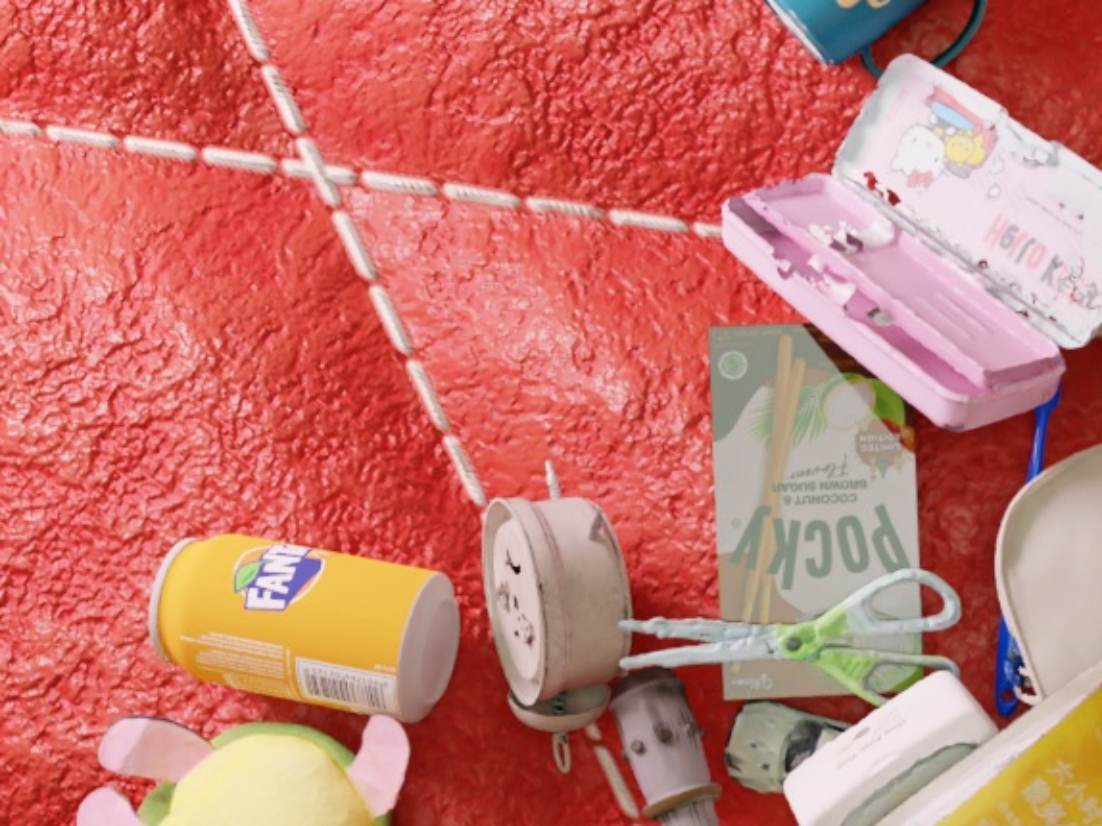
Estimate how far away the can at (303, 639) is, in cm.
91.2
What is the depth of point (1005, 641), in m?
0.899
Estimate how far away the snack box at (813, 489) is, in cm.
89.3
